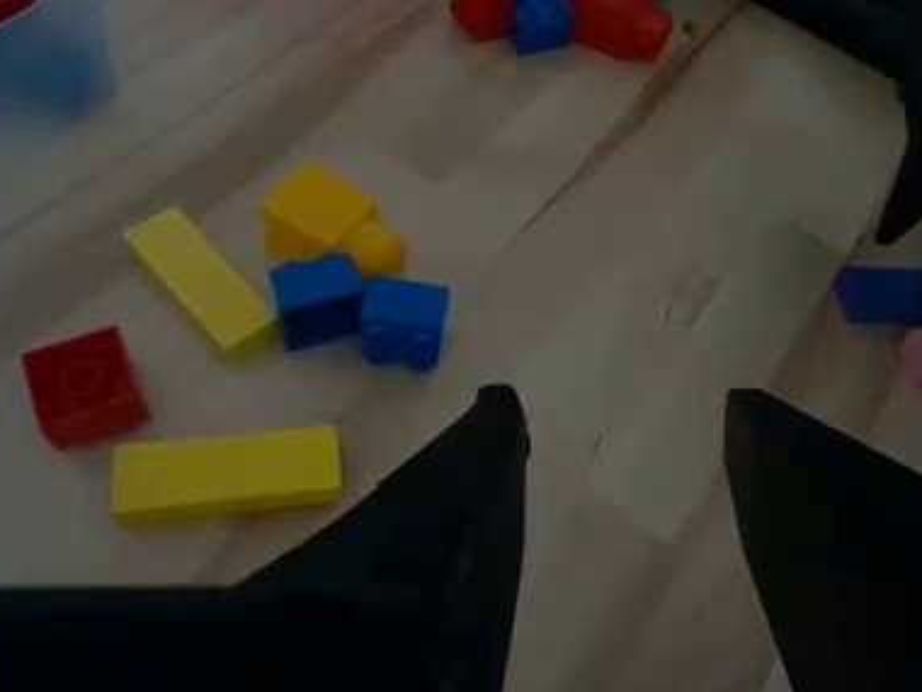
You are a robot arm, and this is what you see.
### A puck slides from the red cube at 88,404 horizontally toward the left border of the image. Will it go over the image's central vertical line?
no

### If the small blue block at 316,285 were turned to face the red cube at 88,404, would it be facing to the left or right in the photo?
left

### If a crop mistakenly cut the small blue block at 316,285 out of the photo, which half was removed, left or right?
left

